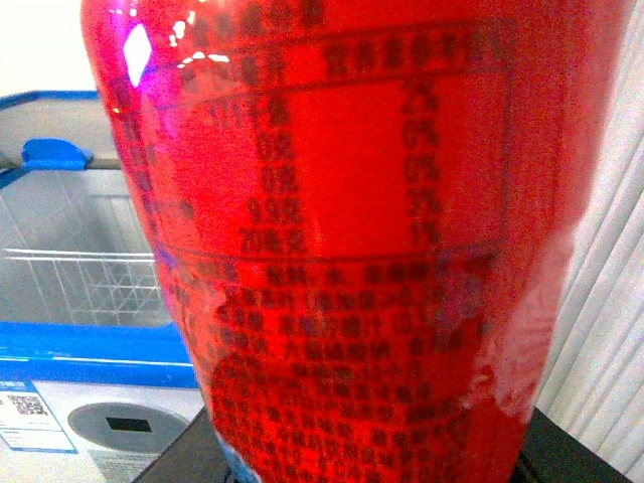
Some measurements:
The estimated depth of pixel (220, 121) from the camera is 4.9 centimeters.
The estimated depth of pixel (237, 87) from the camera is 4.8 centimeters.
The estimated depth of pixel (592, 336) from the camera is 56.3 centimeters.
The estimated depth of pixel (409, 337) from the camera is 5.3 centimeters.
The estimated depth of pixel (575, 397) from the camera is 62.1 centimeters.
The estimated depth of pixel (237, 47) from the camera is 4.7 centimeters.
